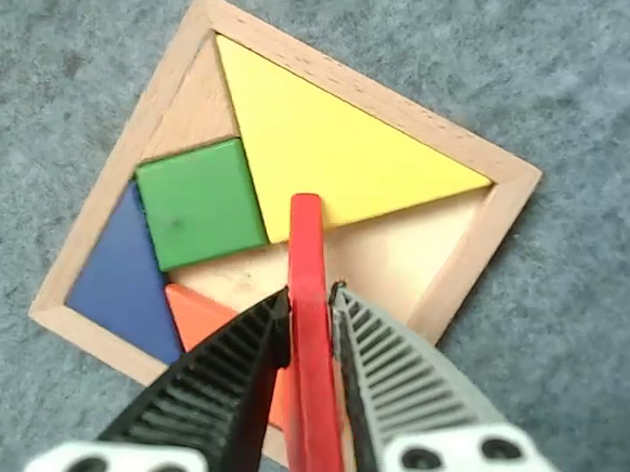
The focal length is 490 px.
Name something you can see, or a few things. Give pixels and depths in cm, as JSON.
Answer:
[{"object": "big yellow triangle", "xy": [330, 146], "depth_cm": 14.8}, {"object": "green square", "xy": [201, 201], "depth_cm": 15.3}, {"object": "square wooden tray", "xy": [406, 116], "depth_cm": 14.5}]

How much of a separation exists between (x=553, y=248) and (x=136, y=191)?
132 millimetres

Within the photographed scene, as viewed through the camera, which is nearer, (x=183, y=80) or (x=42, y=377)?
(x=183, y=80)

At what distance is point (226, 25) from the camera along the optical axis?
15.0cm

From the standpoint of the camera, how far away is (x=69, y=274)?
0.531 feet

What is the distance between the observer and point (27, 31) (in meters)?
0.167

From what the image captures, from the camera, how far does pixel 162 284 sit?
0.158 metres

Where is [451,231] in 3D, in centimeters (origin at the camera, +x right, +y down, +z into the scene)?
(4.2, -0.2, 15.1)

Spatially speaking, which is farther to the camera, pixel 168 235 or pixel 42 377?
pixel 42 377

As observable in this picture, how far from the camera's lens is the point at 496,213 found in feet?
0.474

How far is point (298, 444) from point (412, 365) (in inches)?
1.55

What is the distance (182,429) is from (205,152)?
9.1cm

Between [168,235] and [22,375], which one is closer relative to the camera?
[168,235]

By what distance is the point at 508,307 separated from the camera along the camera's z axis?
0.506 feet

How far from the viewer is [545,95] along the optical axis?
14.8 cm

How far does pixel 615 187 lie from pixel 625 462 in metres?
0.087

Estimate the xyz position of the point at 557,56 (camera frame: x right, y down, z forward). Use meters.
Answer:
(0.073, -0.054, 0.147)

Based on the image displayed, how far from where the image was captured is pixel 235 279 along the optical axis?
162mm
